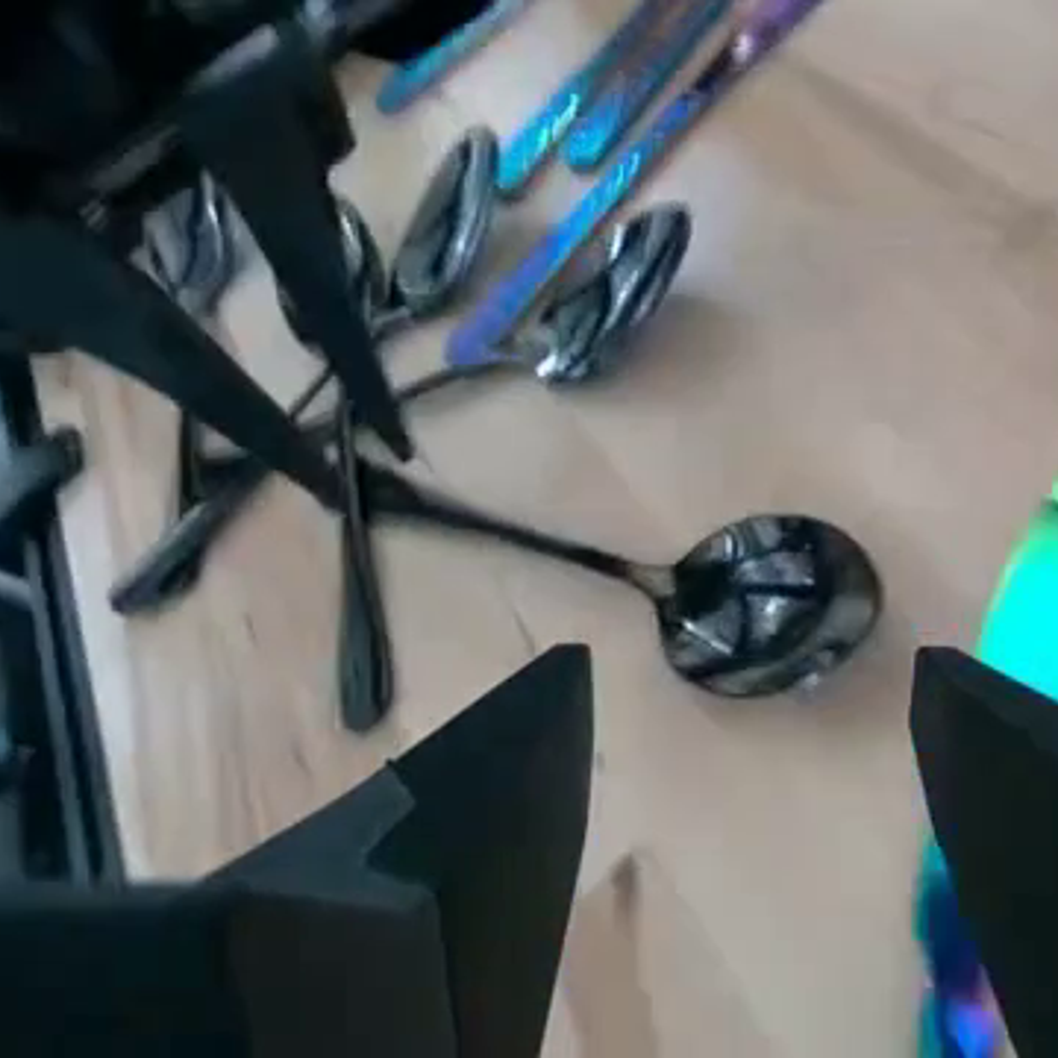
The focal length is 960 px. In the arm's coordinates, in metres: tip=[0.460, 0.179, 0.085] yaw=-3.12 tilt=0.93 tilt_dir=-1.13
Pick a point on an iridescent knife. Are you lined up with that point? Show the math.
Iridescent knife: at (718, 77)
Spot straight below the gripper: (961, 816)
Offset right in the picture ≈ -0.048 m
Offset up in the picture ≈ 0.238 m
Picture right, in the arm's axes = (cos(yaw), sin(yaw)) = (cos(-3.12), sin(-3.12)) = (-1.000, -0.022)
Picture up, in the arm's axes = (-sin(yaw), cos(yaw)) = (0.022, -1.000)
Move = offset right × picture right + offset up × picture up = -0.048 × (-1.000, -0.022) + 0.238 × (0.022, -1.000) = (0.053, -0.237) m
Target = tip + move = (0.460, 0.179) + (0.053, -0.237) = (0.513, -0.058) m
Distance to move = √(0.053² + (-0.237)²) = 0.243 m
Lined up (within 0.02 m)? 0.243 ≥ 0.02, so no
